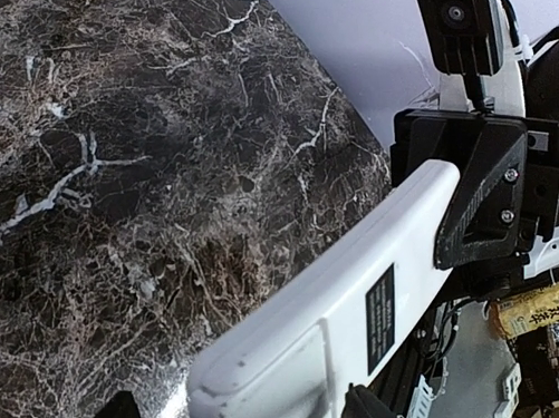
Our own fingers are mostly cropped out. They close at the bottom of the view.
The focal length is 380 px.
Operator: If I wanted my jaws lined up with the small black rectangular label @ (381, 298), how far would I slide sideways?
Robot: In the left-right direction, the small black rectangular label @ (381, 298) is displaced from the claw by 4.0 centimeters right.
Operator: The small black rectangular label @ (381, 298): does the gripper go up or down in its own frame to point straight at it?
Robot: In the gripper frame, pointing straight at the small black rectangular label @ (381, 298) requires the gripper to move up.
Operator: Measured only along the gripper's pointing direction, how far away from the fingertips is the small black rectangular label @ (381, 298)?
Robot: The along-axis distance from the fingertips to the small black rectangular label @ (381, 298) works out to 2.1 centimeters.
